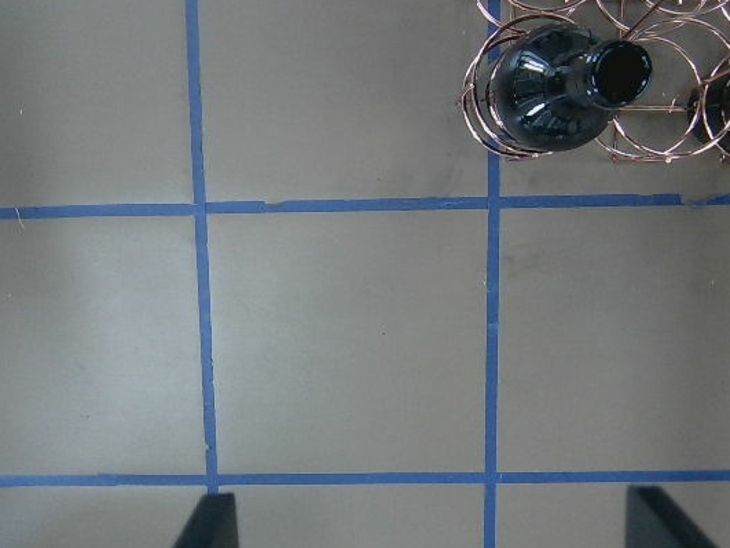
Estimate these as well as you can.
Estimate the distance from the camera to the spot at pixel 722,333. About 53.4 cm.
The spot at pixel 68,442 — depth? About 57.5 cm.
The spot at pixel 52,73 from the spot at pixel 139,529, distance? About 40.2 cm.
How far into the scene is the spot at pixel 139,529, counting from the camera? About 58.3 cm.
